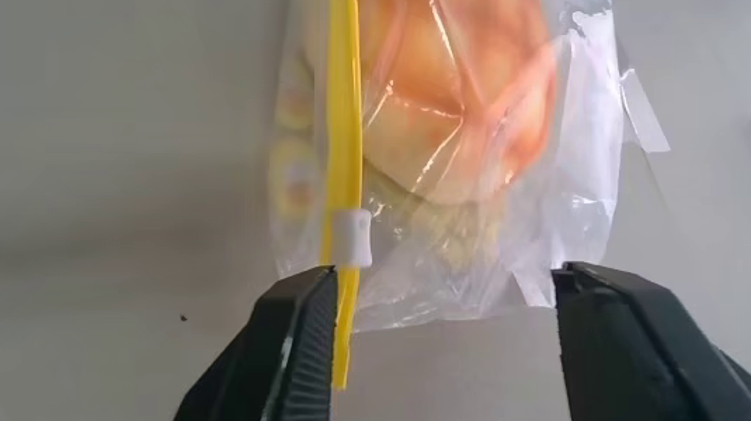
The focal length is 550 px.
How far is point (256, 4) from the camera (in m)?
0.153
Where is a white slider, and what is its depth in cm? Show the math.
Position in the image: (348, 237)
Opposite edges: (351, 209), (351, 268)
Apparent span = 268 - 209 = 59 px
Actual span ~ 1.1 cm
Distance = focal length * actual span / apparent span = 550 * 1.1 / 59 = 10.3 cm
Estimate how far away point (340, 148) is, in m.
0.103
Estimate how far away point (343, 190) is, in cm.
10.4
